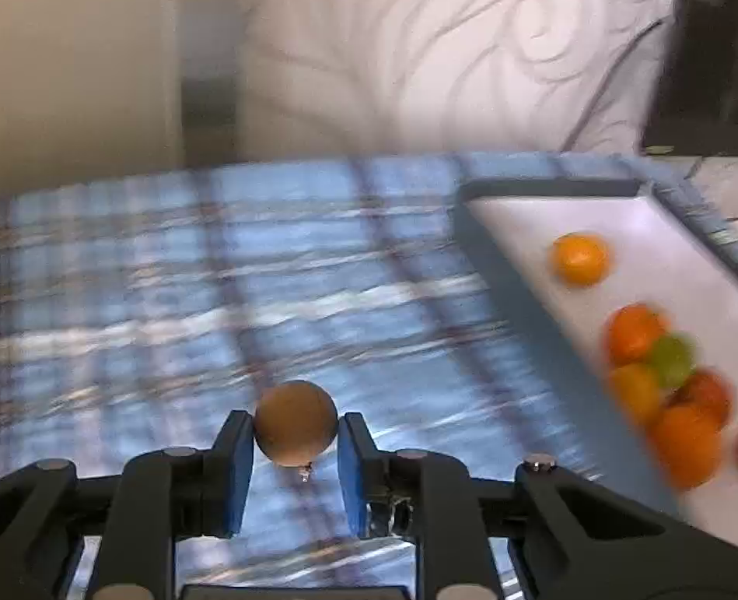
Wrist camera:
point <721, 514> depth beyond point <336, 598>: 15.9 centimetres.
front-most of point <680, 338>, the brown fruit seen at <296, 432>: The brown fruit seen at <296, 432>.
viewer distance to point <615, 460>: 22.6 centimetres.
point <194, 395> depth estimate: 25.4 centimetres.
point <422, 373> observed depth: 28.3 centimetres.
